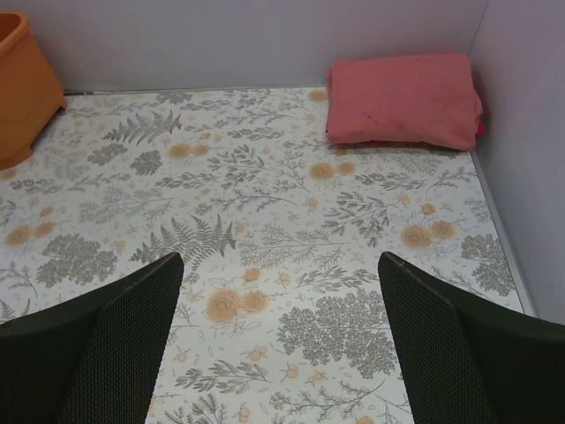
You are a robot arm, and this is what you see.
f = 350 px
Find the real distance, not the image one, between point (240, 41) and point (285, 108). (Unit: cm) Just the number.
15.9

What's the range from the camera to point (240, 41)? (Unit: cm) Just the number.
67.4

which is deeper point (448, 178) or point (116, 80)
point (116, 80)

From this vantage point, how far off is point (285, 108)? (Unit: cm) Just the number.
67.5

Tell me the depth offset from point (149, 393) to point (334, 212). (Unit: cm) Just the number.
40.7

